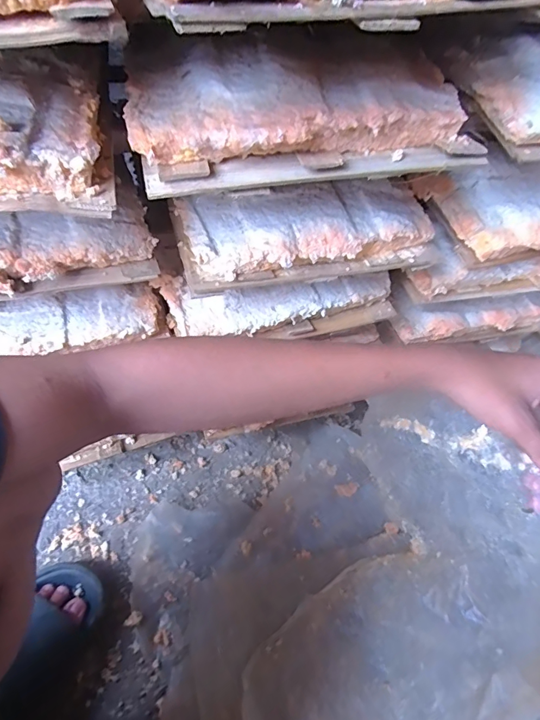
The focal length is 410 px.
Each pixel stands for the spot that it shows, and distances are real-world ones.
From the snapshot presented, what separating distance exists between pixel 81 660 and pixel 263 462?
332 mm

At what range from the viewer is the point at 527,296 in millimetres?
528

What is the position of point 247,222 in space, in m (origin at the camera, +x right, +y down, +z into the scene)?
(-0.018, -0.110, 0.333)

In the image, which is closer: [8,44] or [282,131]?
[8,44]

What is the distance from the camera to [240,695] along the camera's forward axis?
17.72 inches

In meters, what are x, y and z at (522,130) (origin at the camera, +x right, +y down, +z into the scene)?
(0.174, -0.158, 0.284)

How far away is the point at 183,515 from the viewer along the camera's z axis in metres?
0.582

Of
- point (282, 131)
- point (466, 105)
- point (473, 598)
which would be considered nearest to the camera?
point (282, 131)

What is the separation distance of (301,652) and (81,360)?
457 mm

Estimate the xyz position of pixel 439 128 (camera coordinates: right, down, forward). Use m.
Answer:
(0.112, -0.153, 0.272)

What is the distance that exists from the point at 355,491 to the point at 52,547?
0.414 meters

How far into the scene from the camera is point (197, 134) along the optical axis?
0.241 m

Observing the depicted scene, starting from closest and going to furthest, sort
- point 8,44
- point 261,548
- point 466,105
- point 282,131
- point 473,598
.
point 8,44 < point 282,131 < point 466,105 < point 473,598 < point 261,548

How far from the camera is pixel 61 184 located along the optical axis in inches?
9.02

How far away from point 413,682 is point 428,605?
3.92 inches

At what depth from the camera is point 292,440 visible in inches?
27.09

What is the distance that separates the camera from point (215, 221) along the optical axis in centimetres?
33.9

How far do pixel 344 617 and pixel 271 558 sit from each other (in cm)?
11.3

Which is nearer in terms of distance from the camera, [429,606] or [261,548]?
[429,606]

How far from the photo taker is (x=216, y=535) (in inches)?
22.51

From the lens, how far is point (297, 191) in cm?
35.4

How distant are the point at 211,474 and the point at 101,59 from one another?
0.519 metres

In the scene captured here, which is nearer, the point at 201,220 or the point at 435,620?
the point at 201,220
